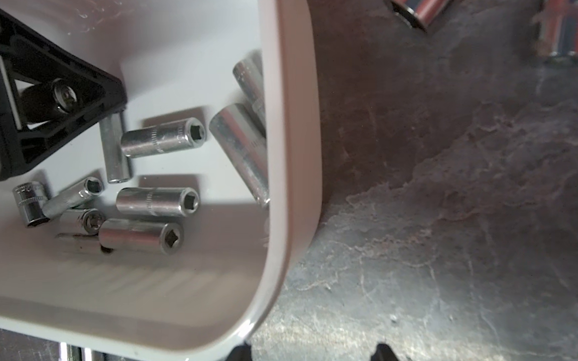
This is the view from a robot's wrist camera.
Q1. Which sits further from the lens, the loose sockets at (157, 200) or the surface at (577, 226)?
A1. The loose sockets at (157, 200)

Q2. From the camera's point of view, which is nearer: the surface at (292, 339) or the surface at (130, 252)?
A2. The surface at (292, 339)

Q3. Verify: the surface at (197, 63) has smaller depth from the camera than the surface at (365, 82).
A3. No

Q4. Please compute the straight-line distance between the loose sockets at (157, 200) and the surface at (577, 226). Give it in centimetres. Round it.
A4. Approx. 19 cm

